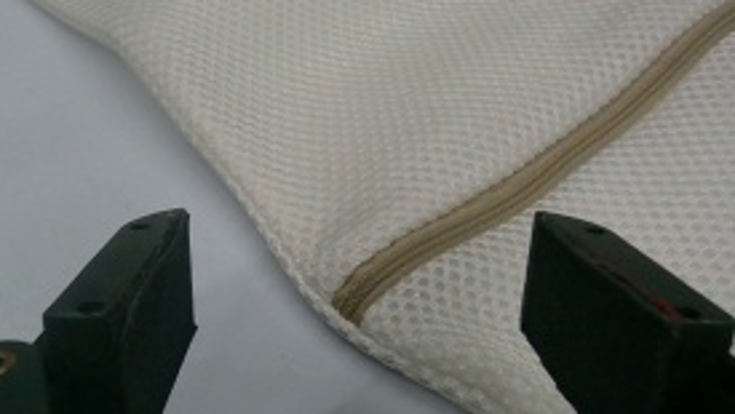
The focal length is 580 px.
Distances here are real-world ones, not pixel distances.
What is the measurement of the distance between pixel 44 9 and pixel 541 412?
0.816 ft

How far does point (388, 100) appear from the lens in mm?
211

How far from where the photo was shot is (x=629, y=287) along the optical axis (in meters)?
0.079

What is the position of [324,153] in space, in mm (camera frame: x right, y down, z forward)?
(-15, -18, 196)

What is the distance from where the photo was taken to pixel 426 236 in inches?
6.74

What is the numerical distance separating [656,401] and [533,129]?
135mm

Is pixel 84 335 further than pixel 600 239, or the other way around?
pixel 600 239

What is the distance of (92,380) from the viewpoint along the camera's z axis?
0.214 feet

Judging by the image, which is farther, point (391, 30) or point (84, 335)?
point (391, 30)

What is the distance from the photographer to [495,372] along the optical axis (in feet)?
0.495

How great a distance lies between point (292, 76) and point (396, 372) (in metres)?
0.114

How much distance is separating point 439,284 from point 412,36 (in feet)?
0.368

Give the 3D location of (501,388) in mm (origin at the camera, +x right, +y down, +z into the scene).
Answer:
(33, 46, 149)

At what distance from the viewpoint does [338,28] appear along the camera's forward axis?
23.1 cm

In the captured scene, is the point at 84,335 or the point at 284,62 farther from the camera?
the point at 284,62

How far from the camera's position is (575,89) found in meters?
0.211

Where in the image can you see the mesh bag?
(487, 73)

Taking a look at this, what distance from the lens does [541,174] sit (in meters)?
0.191
